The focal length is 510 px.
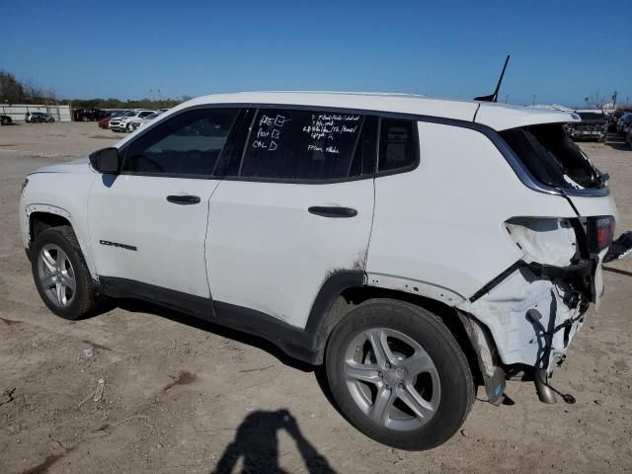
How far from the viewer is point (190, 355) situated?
3.84 meters

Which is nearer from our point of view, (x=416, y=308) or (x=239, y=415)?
(x=416, y=308)

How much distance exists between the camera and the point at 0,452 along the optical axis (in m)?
2.73

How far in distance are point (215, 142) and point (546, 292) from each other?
7.27 feet

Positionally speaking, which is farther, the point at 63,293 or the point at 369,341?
the point at 63,293

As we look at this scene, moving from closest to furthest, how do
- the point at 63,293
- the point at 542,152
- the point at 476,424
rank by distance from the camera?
the point at 542,152, the point at 476,424, the point at 63,293

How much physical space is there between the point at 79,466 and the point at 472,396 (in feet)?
6.83

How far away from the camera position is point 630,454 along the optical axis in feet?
9.21

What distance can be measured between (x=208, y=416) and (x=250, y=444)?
1.28 ft

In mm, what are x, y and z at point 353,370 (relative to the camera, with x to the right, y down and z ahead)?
(213, 769, 2906)

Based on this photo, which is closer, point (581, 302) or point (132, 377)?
point (581, 302)

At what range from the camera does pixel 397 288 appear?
2637 mm

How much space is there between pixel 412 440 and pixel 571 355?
72.6 inches

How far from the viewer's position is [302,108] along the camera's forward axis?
309 centimetres

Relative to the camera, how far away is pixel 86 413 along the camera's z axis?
10.2ft

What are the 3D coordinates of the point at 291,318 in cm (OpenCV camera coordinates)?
(-15, 49, 304)

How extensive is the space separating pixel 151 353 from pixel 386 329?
6.70 ft

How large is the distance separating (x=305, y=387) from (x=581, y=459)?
1.68 m

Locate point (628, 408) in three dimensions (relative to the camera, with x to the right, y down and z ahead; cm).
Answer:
(200, 110, 324)

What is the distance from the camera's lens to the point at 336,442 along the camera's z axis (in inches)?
114

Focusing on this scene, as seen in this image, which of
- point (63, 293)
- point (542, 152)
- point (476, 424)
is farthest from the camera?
point (63, 293)

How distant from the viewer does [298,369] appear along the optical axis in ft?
12.1

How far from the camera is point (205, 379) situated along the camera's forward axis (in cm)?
352
